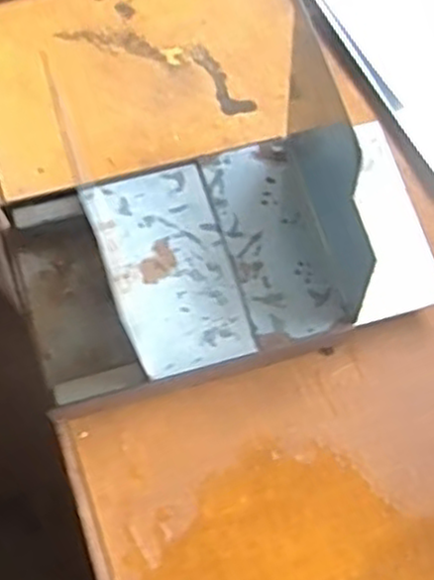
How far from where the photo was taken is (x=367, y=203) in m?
0.602

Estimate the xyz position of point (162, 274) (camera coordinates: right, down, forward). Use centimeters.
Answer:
(-4.2, -1.1, 59.4)

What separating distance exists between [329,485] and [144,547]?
0.487 feet

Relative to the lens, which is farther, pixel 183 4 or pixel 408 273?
pixel 183 4

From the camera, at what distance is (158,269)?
0.595 meters

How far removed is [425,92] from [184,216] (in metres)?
0.252

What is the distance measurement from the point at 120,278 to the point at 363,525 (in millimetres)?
273

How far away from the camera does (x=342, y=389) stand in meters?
0.570

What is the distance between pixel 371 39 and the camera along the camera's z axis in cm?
71.4

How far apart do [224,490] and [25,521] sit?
81.8 cm

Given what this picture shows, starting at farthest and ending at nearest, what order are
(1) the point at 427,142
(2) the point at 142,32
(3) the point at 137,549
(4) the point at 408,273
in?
(2) the point at 142,32 → (1) the point at 427,142 → (4) the point at 408,273 → (3) the point at 137,549

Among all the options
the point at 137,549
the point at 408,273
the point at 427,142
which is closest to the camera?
the point at 137,549

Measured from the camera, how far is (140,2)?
745mm

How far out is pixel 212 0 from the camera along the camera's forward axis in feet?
2.430

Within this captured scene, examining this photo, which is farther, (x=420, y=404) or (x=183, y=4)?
(x=183, y=4)

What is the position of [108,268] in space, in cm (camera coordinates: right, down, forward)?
(-8.6, -1.5, 59.7)

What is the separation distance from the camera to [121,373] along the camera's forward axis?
56.1 centimetres

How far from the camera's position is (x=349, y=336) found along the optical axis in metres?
0.586

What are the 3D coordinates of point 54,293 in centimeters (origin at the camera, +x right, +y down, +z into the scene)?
(-13.3, 0.6, 61.9)

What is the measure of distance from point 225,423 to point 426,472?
0.535ft

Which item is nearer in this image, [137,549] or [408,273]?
[137,549]

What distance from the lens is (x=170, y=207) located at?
618mm

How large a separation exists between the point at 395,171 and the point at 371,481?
0.876 ft
